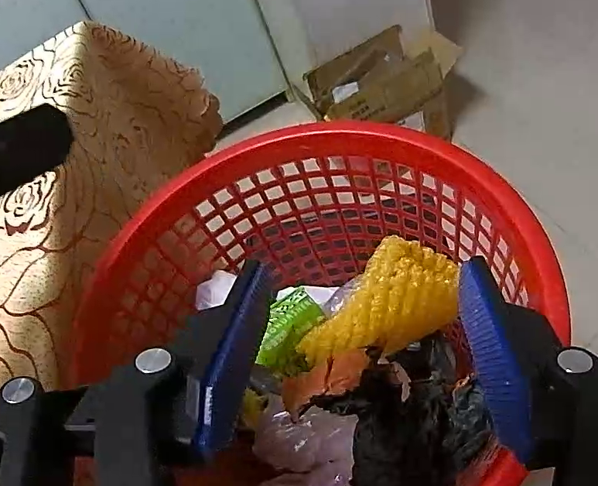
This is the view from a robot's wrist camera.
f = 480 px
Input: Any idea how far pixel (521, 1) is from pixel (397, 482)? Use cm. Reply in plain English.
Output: They're about 162.3 cm apart.
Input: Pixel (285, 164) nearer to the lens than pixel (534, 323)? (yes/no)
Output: No.
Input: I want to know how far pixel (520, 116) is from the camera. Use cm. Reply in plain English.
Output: Roughly 105.3 cm from the viewpoint.
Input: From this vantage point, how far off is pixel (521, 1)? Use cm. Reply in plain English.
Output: That's 131.7 cm.
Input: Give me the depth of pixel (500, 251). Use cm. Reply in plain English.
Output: The depth is 18.6 cm.
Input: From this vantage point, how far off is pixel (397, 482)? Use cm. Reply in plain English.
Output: That's 14.8 cm.
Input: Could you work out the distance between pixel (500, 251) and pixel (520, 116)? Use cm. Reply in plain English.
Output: The distance is about 102.9 cm.
